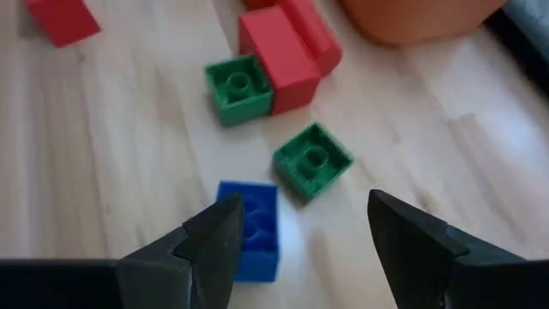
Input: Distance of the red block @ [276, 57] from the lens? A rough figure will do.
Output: Roughly 7 in
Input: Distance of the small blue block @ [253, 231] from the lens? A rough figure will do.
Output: Roughly 5 in
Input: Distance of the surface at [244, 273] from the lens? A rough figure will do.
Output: Roughly 5 in
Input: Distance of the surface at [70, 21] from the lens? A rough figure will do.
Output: Roughly 7 in
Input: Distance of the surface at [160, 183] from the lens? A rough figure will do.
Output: Roughly 6 in
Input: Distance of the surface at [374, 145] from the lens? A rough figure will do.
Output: Roughly 7 in
